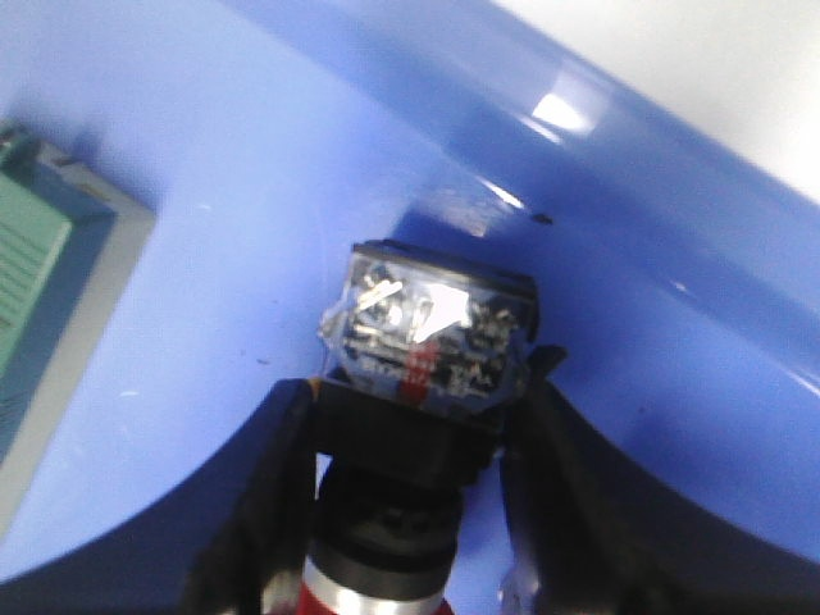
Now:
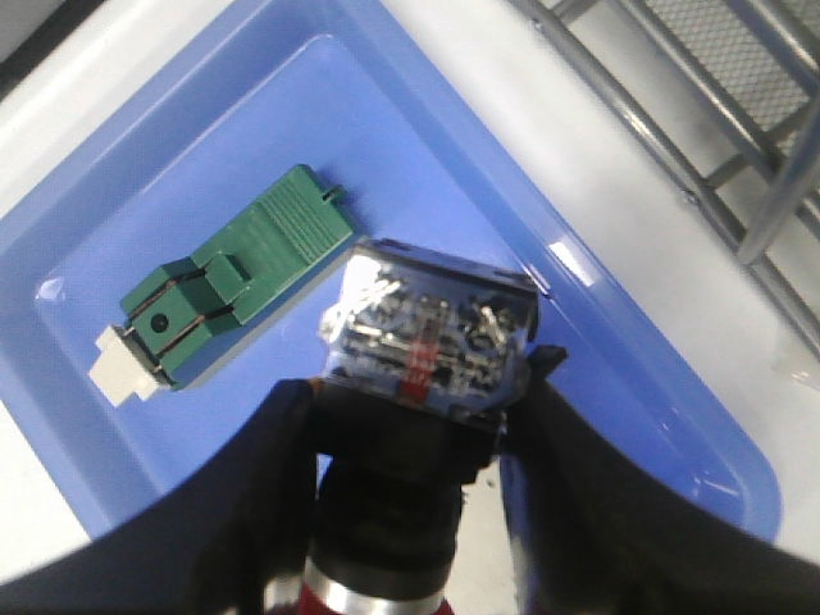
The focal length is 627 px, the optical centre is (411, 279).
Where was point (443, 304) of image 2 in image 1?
moved
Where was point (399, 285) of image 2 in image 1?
moved
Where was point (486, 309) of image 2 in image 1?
moved
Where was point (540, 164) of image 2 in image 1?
out of view
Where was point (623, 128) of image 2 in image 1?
out of view
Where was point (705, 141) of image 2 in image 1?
out of view
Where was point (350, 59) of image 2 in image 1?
out of view
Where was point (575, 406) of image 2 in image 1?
[663, 415]
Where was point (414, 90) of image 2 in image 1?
out of view
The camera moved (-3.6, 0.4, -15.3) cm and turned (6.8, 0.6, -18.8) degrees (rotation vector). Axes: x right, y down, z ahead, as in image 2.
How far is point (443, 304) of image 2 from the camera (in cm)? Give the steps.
Match in image 1: it moved, so can't triangulate
Estimated depth ≈ 10.9 cm
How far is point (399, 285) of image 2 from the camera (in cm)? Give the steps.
Match in image 1: it moved, so can't triangulate
Estimated depth ≈ 11.1 cm
